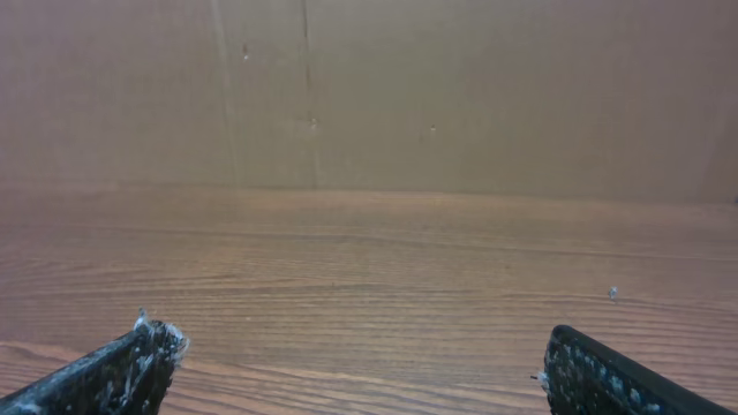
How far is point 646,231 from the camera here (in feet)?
1.643

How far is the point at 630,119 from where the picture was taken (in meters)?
0.549

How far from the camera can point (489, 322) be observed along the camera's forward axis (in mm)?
355

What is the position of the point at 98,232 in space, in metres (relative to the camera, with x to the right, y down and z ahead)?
(-0.381, 0.038, 0.529)

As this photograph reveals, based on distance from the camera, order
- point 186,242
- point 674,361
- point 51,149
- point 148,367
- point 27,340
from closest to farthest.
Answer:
point 148,367, point 674,361, point 27,340, point 186,242, point 51,149

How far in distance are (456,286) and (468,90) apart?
30.8cm

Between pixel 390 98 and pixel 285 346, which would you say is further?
pixel 390 98

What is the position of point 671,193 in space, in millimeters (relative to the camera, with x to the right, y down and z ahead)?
(484, -20, 586)

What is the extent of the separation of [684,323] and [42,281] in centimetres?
67.7

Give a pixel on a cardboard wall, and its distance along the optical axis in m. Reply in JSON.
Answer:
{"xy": [461, 92], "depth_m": 0.563}

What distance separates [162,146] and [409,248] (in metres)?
0.482

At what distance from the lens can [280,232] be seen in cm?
52.1

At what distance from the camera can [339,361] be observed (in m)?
0.318

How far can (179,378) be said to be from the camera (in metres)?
0.304

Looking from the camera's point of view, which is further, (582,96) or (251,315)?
(582,96)

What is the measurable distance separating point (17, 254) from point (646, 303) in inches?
29.26

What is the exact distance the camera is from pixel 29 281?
427mm

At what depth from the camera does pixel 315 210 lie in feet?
1.902
